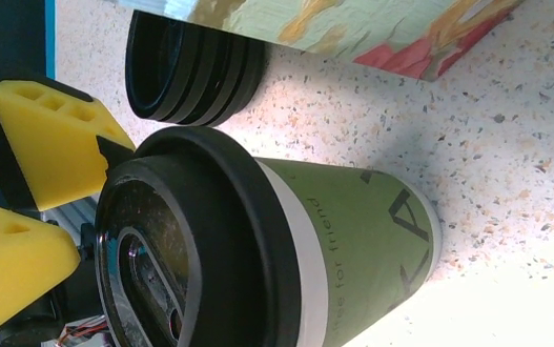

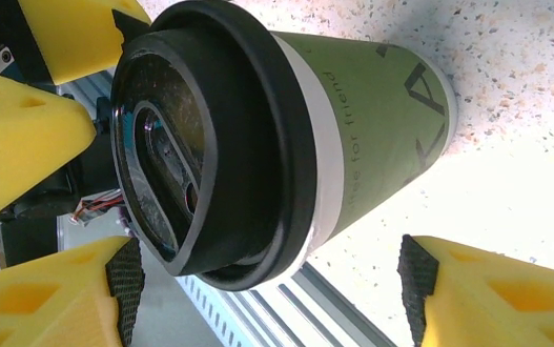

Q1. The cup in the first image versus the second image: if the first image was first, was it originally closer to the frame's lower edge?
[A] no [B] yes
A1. B

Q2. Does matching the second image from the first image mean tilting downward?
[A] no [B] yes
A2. B

